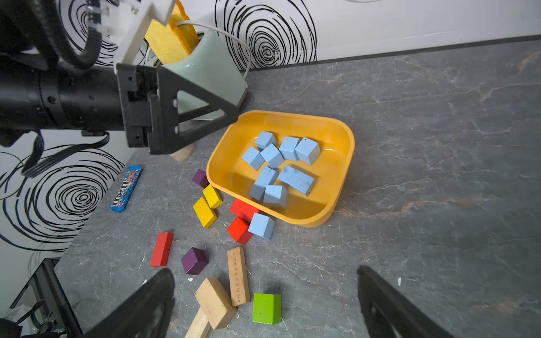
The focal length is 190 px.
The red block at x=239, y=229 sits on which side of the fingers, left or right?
left

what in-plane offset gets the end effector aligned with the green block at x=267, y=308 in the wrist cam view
right 0.3 centimeters, down 17.1 centimeters

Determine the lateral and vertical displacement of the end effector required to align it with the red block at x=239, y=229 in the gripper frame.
left 4.3 centimeters, down 13.7 centimeters

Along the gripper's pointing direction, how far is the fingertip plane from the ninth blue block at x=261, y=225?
approx. 16.8 centimeters

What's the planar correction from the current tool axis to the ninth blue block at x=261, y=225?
left 0.7 centimeters, down 12.2 centimeters

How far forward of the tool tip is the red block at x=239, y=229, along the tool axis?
approx. 17.4 centimeters

